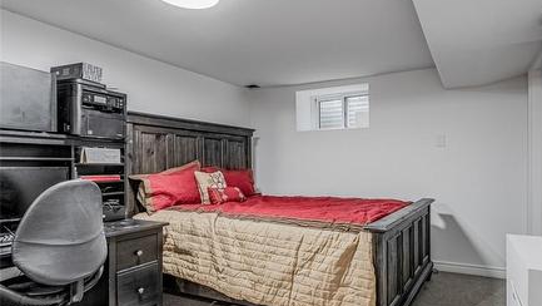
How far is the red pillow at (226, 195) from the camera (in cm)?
337.2
